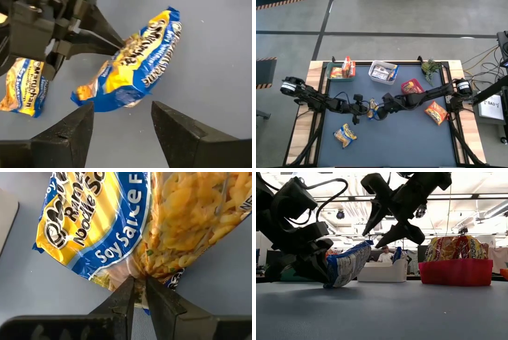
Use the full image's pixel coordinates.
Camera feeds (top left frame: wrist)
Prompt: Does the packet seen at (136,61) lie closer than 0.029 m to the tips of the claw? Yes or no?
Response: no

